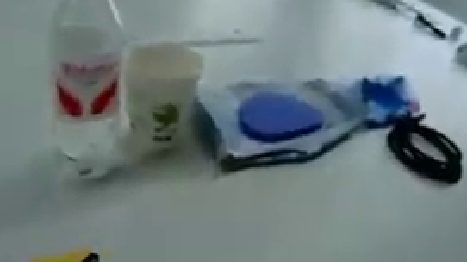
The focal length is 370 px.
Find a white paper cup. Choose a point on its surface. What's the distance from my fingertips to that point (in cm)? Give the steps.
Where the fingertips would meet: pixel (279, 243), depth ≈ 12.4 cm
White paper cup: pixel (157, 104), depth ≈ 28.7 cm
Ahead = object depth - fingertip depth = 28.7 - 12.4 = 16.3 cm
Right of the fingertips ≈ -10.4 cm
Down from the fingertips ≈ -4.9 cm
Distance = √(ahead² + right² + down²) = √(16.3² + (-10.4)² + (-4.9)²) = 19.9 cm
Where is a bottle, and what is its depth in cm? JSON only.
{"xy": [88, 35], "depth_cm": 20.9}
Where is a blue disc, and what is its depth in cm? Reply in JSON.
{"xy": [273, 118], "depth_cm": 40.4}
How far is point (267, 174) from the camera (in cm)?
33.9
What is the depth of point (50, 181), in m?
0.246
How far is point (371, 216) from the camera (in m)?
0.324
